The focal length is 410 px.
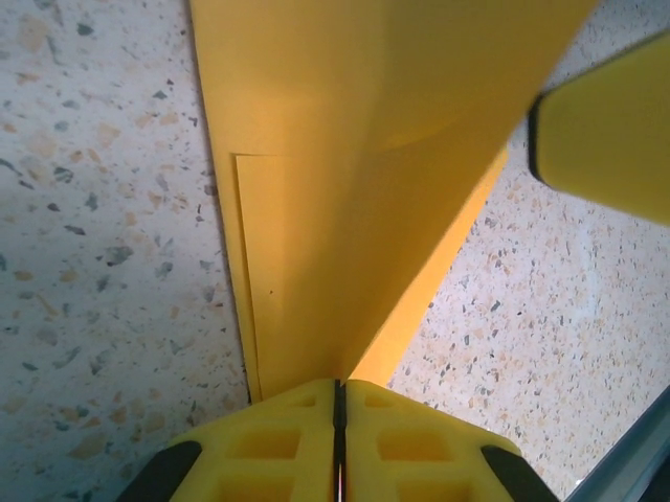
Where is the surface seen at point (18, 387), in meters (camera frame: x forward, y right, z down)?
(0.063, -0.050, 0.022)

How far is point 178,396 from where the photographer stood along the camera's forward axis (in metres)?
0.078

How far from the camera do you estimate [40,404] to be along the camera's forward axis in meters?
0.065

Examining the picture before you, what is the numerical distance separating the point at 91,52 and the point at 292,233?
0.049 metres

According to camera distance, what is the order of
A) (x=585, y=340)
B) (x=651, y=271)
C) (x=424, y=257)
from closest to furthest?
1. (x=424, y=257)
2. (x=585, y=340)
3. (x=651, y=271)

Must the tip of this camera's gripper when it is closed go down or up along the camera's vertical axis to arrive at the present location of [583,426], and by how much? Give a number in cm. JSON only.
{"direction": "down", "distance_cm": 4.6}

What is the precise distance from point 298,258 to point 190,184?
0.092 feet

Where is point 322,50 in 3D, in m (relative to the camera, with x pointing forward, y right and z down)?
(0.094, -0.003, -0.046)

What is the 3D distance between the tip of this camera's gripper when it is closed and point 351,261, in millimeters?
32

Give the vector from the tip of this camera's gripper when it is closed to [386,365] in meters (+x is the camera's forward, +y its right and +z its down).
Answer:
(0.016, 0.013, -0.003)

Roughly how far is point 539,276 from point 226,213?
12.5cm

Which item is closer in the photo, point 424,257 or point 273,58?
point 273,58

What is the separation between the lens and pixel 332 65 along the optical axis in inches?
3.77

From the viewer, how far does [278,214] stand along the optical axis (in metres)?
0.088

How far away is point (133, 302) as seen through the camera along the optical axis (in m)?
0.072

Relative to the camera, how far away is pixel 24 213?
63 millimetres

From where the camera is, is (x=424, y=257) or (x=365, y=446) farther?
(x=424, y=257)

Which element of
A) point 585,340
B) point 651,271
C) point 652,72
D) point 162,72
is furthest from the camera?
point 651,271

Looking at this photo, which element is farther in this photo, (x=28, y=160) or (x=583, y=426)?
(x=583, y=426)

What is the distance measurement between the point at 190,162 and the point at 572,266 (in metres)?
0.159

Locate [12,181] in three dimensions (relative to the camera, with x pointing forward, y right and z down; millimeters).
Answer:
(62, -50, -11)

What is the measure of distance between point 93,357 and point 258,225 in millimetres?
38

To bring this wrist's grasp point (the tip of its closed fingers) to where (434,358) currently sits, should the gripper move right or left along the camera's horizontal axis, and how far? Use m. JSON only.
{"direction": "right", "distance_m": 0.028}

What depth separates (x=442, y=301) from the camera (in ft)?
0.400

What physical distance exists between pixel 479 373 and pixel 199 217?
104 mm

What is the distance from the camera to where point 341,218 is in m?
0.097

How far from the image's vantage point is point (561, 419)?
0.558ft
